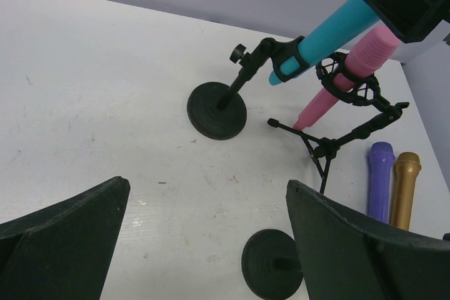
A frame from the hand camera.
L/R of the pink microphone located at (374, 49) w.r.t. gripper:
right
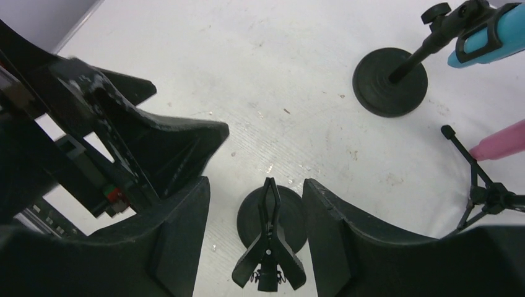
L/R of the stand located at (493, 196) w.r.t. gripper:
right
